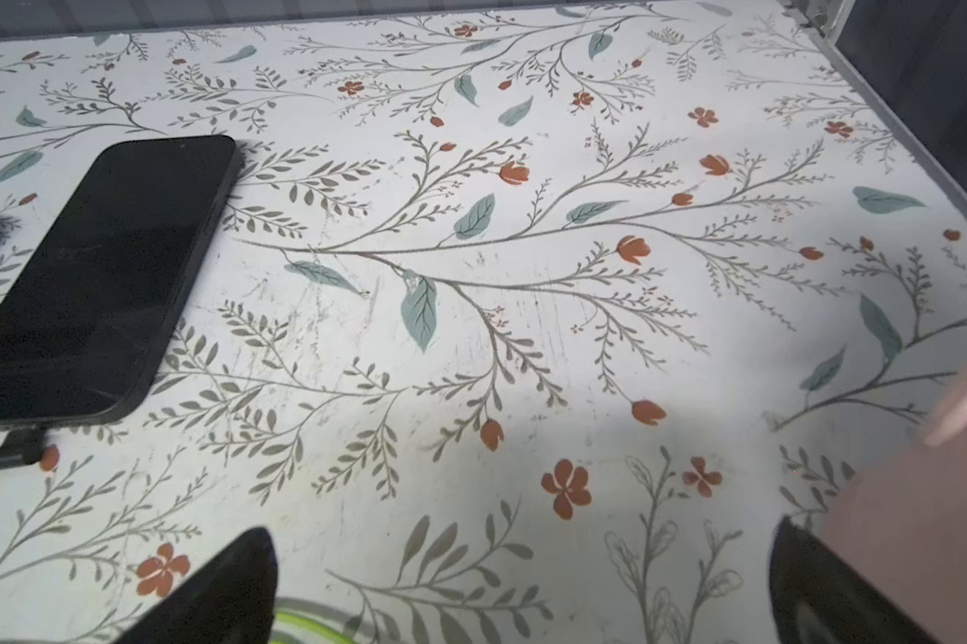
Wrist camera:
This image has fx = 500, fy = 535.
From the tips of the fingers, how far is it to the black phone seen at (59,364) (centimetres)? Roughly is fine. Digits only.
20
